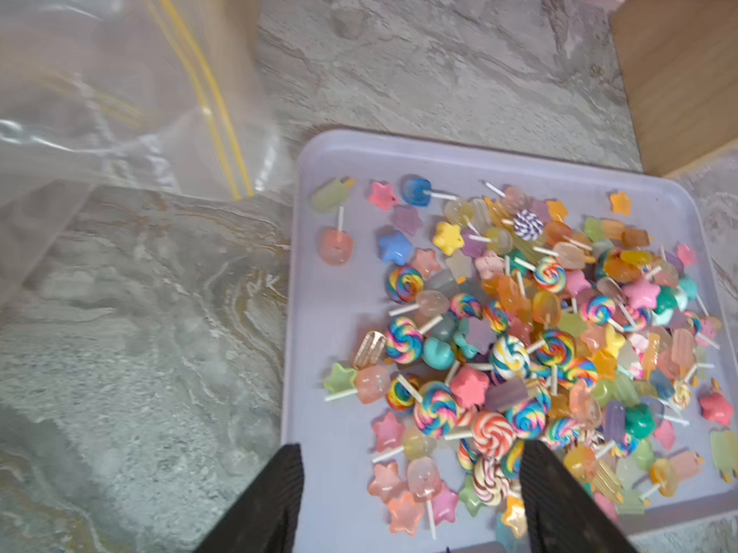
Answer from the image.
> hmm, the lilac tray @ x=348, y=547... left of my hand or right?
Left
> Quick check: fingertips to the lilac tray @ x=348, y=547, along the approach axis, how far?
0.051 m
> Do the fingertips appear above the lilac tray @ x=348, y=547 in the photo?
Yes
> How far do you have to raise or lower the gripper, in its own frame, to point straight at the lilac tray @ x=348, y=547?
Down: 0.145 m
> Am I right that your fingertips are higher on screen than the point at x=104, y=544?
Yes
